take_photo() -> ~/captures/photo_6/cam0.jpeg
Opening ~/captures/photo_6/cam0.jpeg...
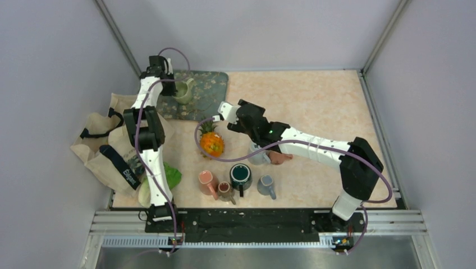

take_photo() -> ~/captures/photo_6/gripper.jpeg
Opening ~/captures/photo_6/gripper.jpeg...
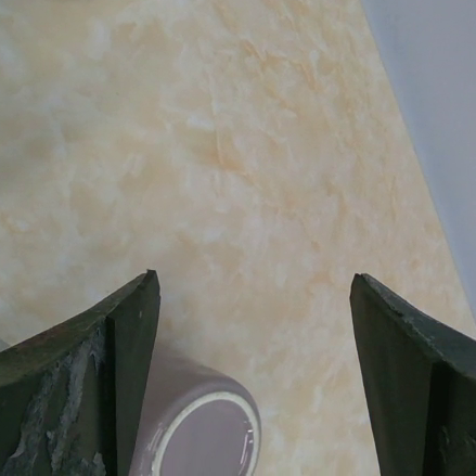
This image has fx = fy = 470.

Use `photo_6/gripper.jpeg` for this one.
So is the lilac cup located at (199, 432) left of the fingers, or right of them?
left
